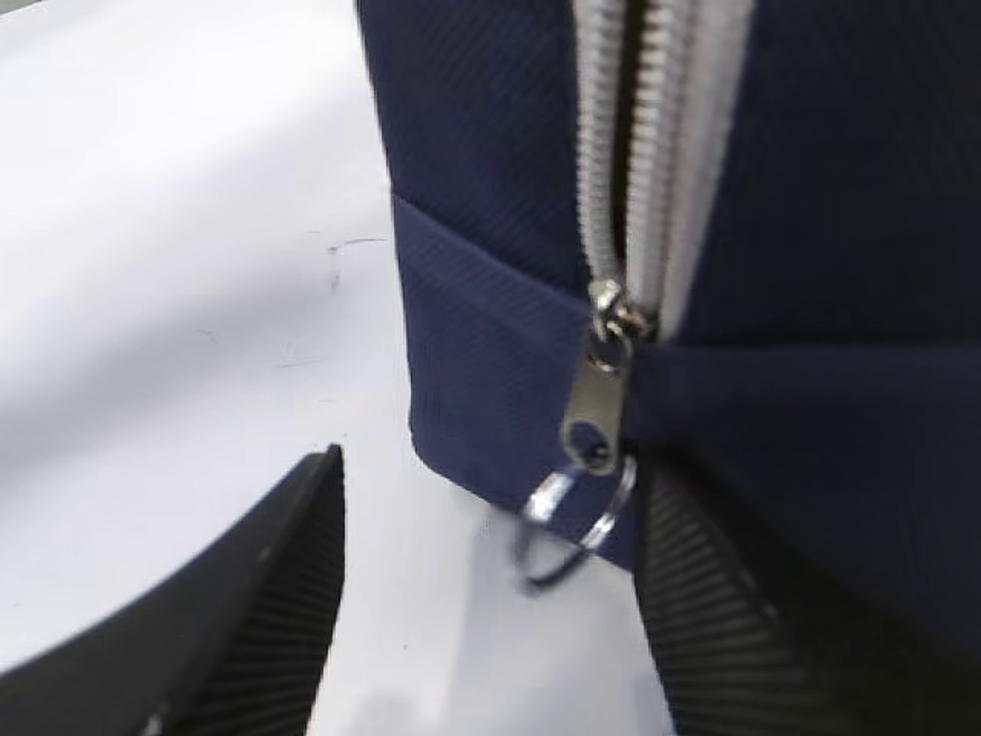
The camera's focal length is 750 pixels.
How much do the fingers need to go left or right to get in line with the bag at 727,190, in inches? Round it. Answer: 1 in to the right
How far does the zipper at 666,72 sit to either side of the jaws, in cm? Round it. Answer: 2 cm to the right
